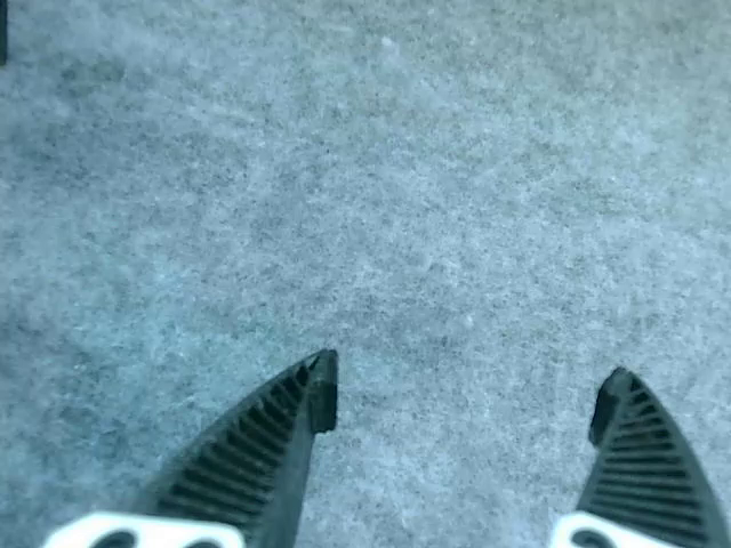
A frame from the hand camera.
Report the point-to-point distance between pixel (653, 281) and pixel (699, 263). Measure in centimetres.
Answer: 2.2 cm
Range to pixel (484, 319) (centimetres)?
Answer: 16.7 cm
what is distance between pixel (458, 345) and pixel (418, 340)
Measure in centimetres.
Answer: 1.3 cm
